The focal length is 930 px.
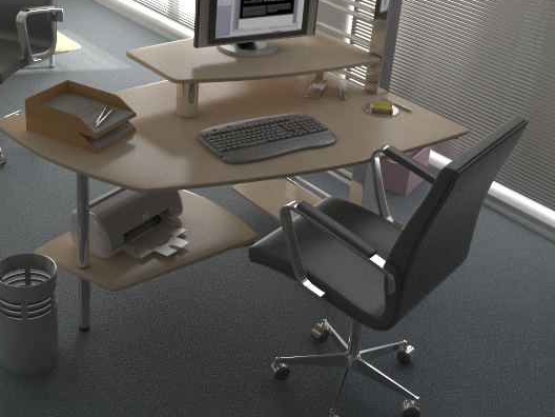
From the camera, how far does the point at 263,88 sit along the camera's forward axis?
369 centimetres

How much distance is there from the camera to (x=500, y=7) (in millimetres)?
4286

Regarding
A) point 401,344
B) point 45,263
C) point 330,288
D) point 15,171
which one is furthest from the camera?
point 15,171

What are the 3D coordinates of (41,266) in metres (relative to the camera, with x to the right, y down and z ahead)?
(-0.82, 0.20, 3.21)

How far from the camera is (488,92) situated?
14.7 ft

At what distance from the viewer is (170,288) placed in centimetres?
372

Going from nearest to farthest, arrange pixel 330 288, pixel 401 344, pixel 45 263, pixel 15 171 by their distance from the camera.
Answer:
pixel 330 288
pixel 45 263
pixel 401 344
pixel 15 171

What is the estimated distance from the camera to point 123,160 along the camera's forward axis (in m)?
3.06

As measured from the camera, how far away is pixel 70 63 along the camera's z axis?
5.72 meters

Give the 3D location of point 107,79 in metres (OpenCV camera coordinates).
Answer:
(-1.02, -0.78, 5.54)

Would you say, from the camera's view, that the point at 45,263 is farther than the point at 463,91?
No

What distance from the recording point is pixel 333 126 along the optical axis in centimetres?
343

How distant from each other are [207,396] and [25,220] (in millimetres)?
1364

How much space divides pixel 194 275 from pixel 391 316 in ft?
4.04

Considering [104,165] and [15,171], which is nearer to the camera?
[104,165]

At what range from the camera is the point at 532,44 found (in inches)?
166

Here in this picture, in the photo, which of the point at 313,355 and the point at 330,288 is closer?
the point at 330,288

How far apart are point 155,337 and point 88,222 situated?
1.72 feet

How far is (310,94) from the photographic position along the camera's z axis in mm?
3671

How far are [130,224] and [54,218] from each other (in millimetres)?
845

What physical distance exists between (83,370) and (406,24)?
2.50 m

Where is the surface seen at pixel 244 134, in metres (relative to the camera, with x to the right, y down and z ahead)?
(-0.12, -0.26, 3.25)

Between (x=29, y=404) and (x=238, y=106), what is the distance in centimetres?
131
